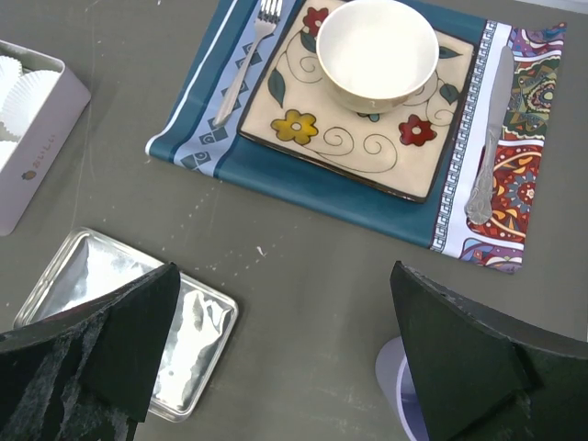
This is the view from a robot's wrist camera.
To avoid the tray at column 93, row 264, the gripper should sidestep right.
Side of the gripper the flowered square plate at column 390, row 152 is on (as seen in the image): right
Sliding the tray at column 93, row 264 over to the flowered square plate at column 390, row 152 would move it in the image in this vertical direction: up.
